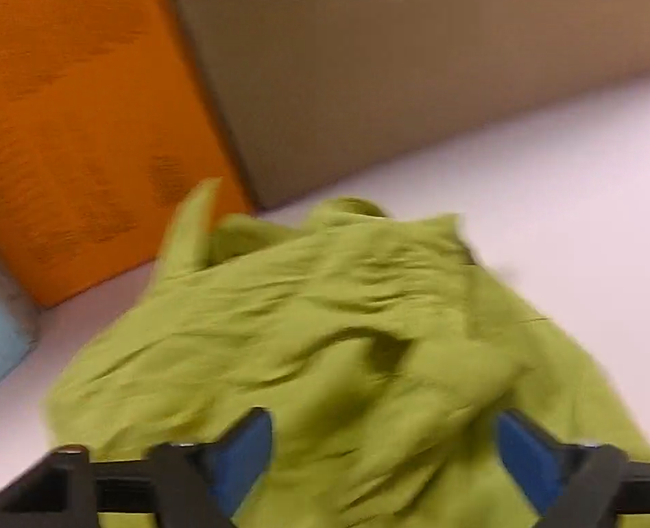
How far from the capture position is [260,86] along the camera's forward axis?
1.044ft

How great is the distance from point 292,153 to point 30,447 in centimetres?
26.8

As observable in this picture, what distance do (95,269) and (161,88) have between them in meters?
0.15

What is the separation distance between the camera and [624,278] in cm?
24.3

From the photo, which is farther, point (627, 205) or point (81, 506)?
point (627, 205)

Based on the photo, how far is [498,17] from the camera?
0.33 m

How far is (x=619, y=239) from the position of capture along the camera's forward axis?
0.27 meters

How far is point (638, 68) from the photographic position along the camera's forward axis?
1.231 feet

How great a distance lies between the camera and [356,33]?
1.024 ft

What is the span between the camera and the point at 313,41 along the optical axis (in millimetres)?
309

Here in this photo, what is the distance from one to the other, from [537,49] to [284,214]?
23.1 centimetres

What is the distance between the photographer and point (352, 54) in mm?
320

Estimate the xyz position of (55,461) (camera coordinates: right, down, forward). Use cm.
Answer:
(-5.6, 3.8, 8.7)

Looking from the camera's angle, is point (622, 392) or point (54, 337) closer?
point (622, 392)

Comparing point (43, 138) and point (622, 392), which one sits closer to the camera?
point (622, 392)

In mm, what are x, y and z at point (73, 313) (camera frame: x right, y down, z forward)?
(-196, 34, 360)

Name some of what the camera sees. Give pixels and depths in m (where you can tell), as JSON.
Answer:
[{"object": "brown cardboard box", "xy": [417, 7], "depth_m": 0.309}, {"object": "orange box", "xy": [26, 89], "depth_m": 0.273}, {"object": "yellow-green garment", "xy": [328, 329]}]

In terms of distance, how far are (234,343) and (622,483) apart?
152 millimetres
